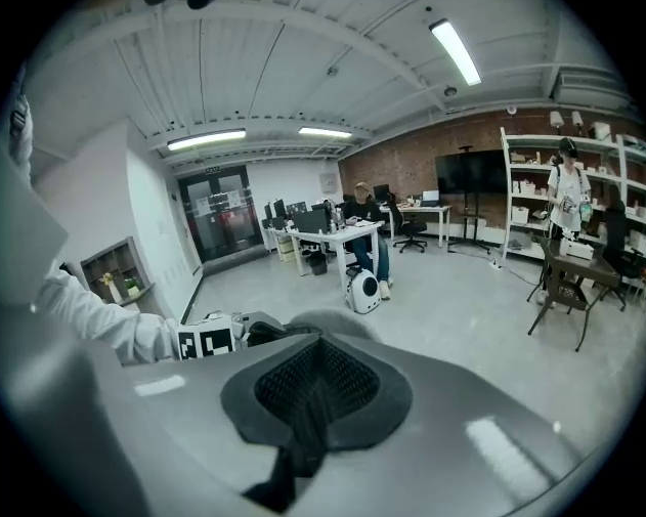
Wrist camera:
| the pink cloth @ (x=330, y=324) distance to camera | no pink cloth in view |
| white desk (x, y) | (x=339, y=237) |
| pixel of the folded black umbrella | not found |
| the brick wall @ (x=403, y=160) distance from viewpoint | 3.06 m |
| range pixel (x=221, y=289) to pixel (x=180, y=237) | 1.52 m |
